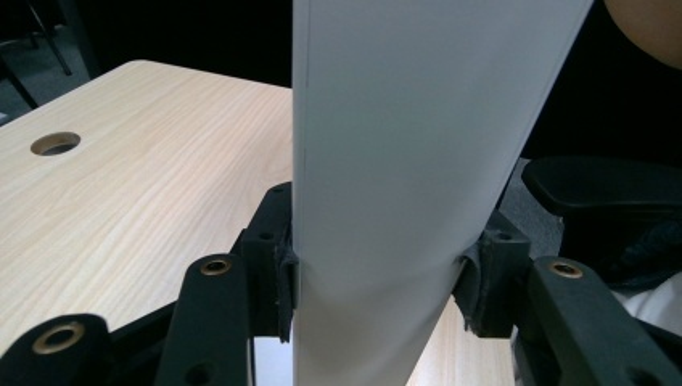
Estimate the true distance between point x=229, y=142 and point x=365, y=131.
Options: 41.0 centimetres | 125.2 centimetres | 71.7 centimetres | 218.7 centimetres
41.0 centimetres

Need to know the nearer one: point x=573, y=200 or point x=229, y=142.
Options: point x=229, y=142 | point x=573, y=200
point x=573, y=200

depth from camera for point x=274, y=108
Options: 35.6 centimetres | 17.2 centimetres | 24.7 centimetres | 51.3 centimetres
51.3 centimetres

